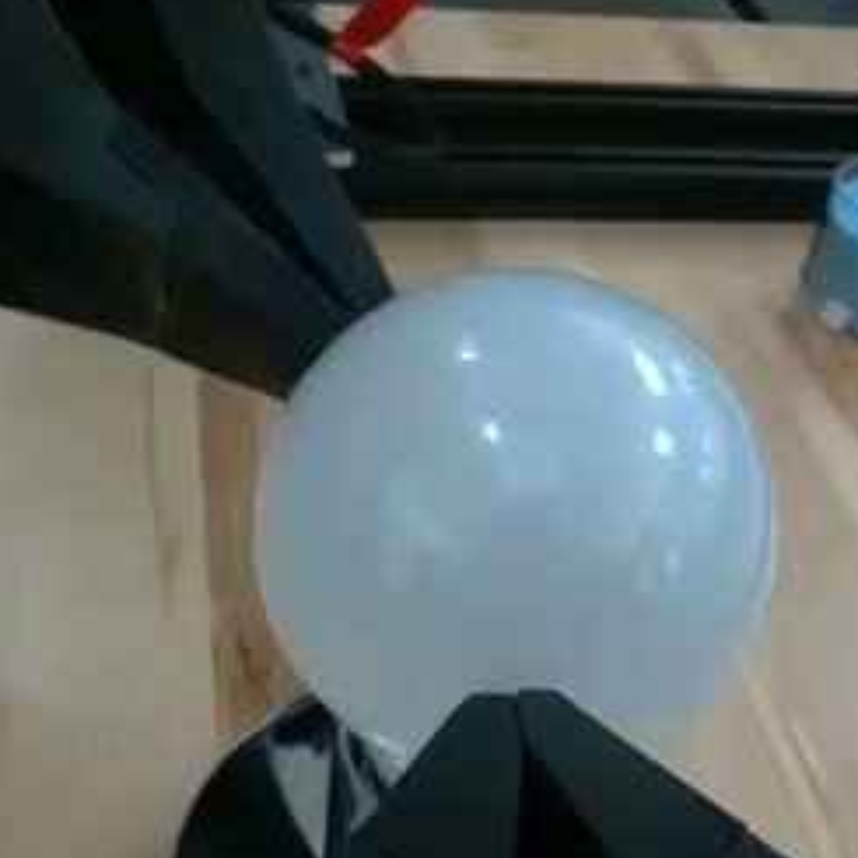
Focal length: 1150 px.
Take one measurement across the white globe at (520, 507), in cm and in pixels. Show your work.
Physical size ≈ 6.2 cm
Opposite edges: (257, 531), (770, 485)
Size in the image = √((770 - 257)² + (531 - 485)²) = 515 px
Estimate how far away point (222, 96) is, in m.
0.15
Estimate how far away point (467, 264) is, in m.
0.40
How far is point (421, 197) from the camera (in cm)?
40.4
